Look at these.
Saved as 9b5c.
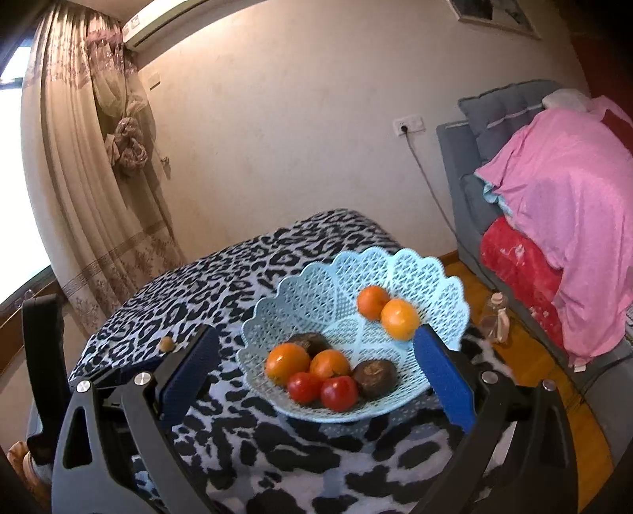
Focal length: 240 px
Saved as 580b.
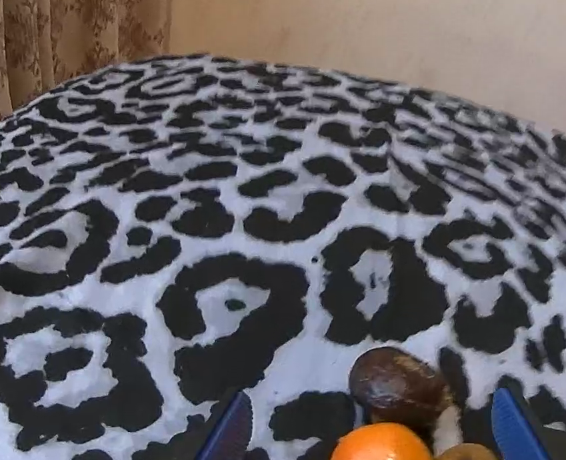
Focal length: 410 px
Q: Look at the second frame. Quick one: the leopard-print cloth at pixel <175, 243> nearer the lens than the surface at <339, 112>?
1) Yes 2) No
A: 1)
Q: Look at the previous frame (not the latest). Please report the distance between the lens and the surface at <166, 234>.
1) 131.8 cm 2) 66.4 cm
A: 1)
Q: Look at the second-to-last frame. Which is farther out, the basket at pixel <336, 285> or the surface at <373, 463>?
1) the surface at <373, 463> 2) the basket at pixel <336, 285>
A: 2)
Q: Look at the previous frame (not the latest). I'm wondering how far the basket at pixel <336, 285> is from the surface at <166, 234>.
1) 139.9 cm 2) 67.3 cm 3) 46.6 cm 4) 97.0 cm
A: 1)
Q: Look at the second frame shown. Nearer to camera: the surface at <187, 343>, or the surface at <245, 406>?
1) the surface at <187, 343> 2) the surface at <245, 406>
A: 2)
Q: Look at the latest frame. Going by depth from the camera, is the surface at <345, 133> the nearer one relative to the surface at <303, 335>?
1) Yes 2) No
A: 2)
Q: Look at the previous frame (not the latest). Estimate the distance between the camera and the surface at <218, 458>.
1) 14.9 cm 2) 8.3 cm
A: 1)
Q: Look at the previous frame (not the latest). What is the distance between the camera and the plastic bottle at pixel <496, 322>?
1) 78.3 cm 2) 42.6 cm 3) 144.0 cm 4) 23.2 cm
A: 1)
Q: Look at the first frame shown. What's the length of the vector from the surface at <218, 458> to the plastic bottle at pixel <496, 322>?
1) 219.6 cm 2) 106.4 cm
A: 2)
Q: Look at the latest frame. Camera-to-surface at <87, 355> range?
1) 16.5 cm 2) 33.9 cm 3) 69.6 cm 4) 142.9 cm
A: 1)
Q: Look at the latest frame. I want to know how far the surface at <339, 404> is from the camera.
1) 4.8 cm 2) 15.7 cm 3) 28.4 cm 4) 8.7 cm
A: 2)
